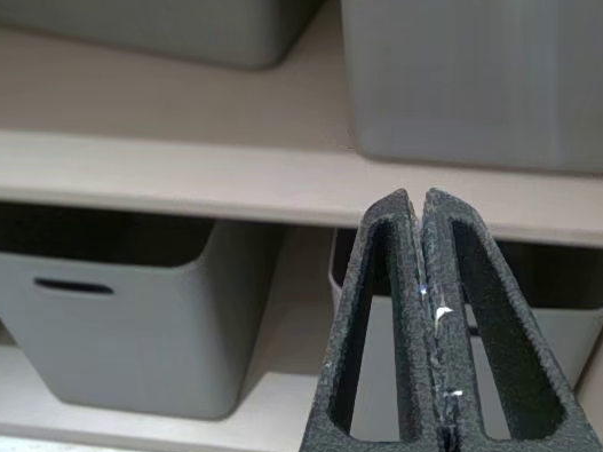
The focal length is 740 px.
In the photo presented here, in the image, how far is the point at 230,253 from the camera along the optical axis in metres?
0.791

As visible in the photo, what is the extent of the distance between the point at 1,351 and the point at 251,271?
36.4 cm

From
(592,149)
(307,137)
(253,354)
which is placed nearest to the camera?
(592,149)

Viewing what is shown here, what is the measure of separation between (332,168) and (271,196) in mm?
58

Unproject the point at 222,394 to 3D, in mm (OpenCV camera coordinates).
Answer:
(-91, 196, 873)

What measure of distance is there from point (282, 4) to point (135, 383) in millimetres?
464

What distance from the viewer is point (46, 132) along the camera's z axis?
665mm

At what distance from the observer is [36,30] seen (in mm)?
765

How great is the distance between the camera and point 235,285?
0.821m

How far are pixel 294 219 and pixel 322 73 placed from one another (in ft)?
0.589

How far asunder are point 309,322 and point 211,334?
10.02 inches

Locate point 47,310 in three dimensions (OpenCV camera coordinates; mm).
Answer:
(-258, 86, 777)

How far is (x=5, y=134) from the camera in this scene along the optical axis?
66.7cm

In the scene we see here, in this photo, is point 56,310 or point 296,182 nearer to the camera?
point 296,182

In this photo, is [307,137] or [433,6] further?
[307,137]

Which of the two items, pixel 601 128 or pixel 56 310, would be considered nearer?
pixel 601 128

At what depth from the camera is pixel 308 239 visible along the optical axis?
43.67 inches

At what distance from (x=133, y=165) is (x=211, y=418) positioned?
1.305 ft

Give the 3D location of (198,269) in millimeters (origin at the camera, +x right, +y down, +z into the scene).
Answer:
(-94, 40, 696)

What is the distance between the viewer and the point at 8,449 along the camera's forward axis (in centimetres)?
94.9

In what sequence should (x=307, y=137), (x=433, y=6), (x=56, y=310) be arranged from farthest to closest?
(x=56, y=310) > (x=307, y=137) > (x=433, y=6)

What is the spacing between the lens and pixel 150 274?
0.698 m

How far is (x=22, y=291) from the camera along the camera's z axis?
75.8 centimetres
